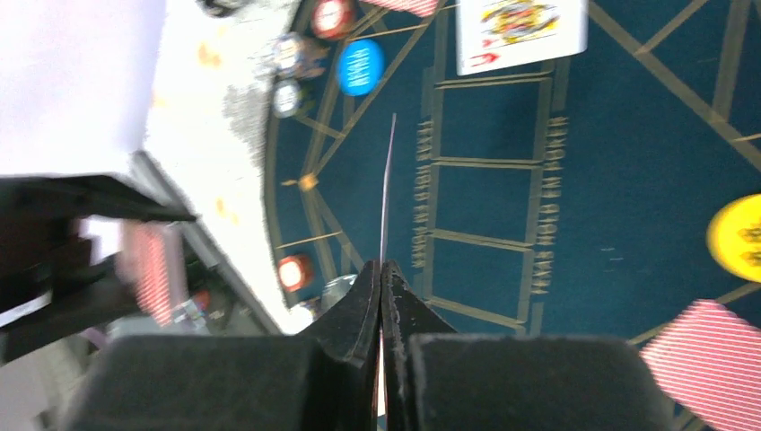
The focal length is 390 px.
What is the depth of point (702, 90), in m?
0.223
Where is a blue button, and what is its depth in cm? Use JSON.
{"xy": [360, 62], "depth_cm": 36.7}
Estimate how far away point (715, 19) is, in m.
0.217
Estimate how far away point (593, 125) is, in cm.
26.0
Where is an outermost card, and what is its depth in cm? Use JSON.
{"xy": [513, 31], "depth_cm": 28.4}
